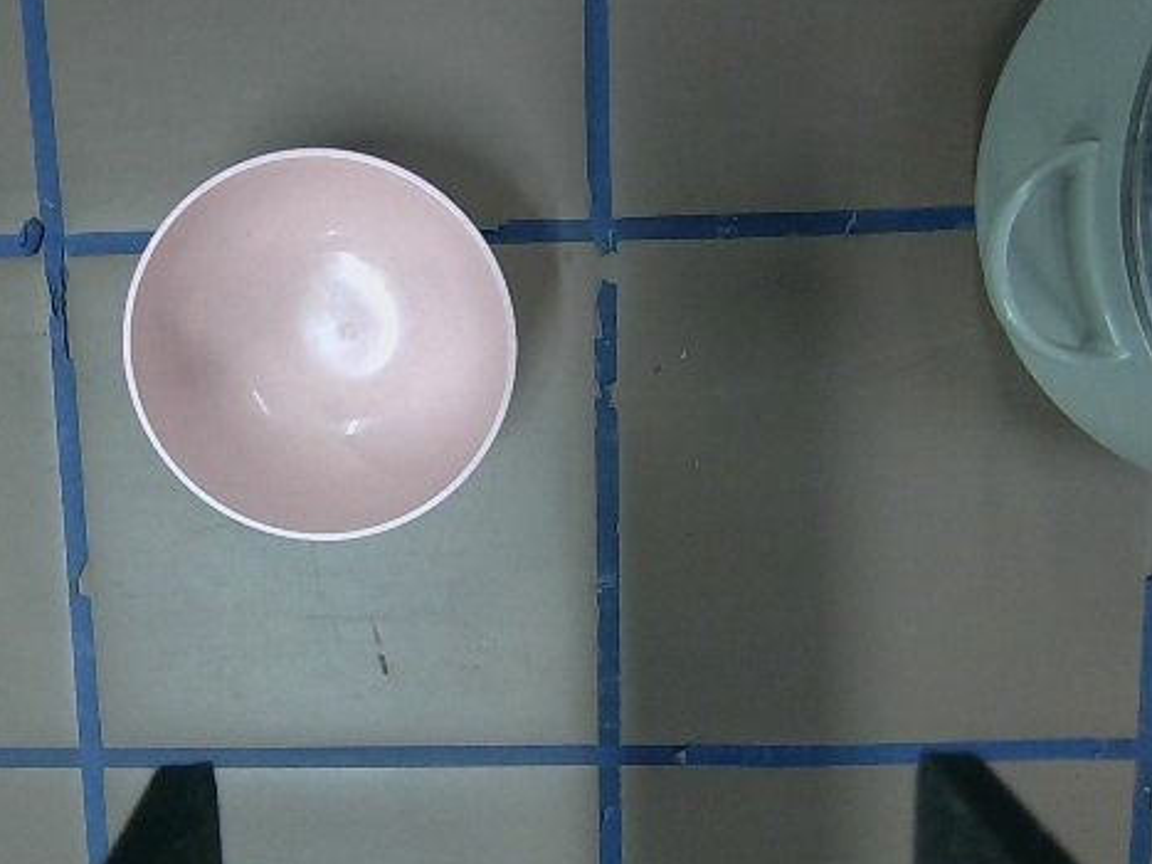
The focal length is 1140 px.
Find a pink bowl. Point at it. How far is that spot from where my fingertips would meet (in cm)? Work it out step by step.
Where the fingertips would meet: at (558, 788), depth ≈ 16.0 cm
Pink bowl: at (324, 344), depth ≈ 48.9 cm
Forward = object depth − fingertip depth = 48.9 − 16.0 = 32.9 cm
Right of the fingertips ≈ -7.6 cm
Down from the fingertips ≈ -7.1 cm
Distance = √(forward² + right² + down²) = √(32.9² + (-7.6)² + (-7.1)²) = 34.5 cm
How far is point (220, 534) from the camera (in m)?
0.515
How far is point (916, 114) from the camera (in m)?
0.474
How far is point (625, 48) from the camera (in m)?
0.476
